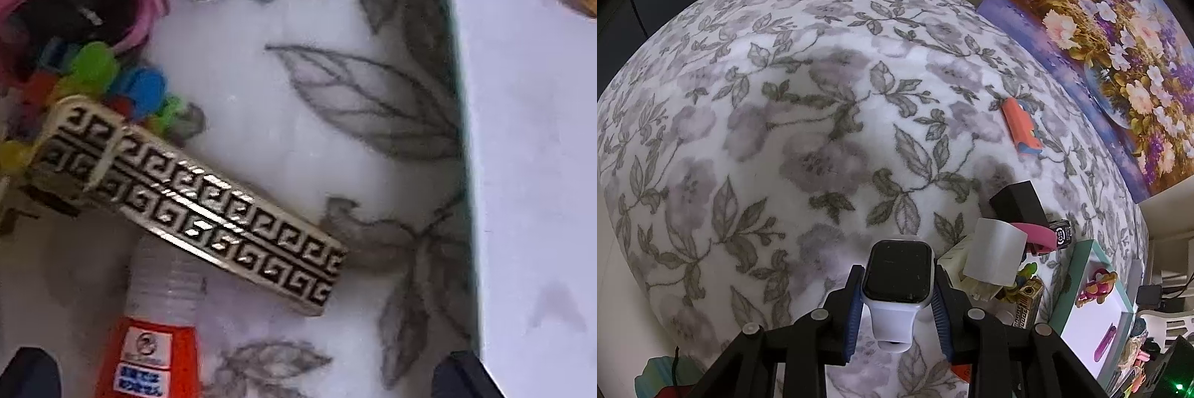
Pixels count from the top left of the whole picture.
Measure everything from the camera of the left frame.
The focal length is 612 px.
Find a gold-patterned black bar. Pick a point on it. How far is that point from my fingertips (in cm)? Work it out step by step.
Where the fingertips would meet: pixel (244, 360), depth ≈ 12.9 cm
Gold-patterned black bar: pixel (200, 208), depth ≈ 14.0 cm
Forward = object depth - fingertip depth = 14.0 - 12.9 = 1.1 cm
Right of the fingertips ≈ -1.0 cm
Down from the fingertips ≈ -3.3 cm
Straight-line distance = sqrt(forward^2 + right^2 + down^2) = sqrt(1.1^2 + (-1.0)^2 + (-3.3)^2) = 3.6 cm
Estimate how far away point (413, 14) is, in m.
0.171
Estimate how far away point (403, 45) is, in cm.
17.0
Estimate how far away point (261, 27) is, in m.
0.179
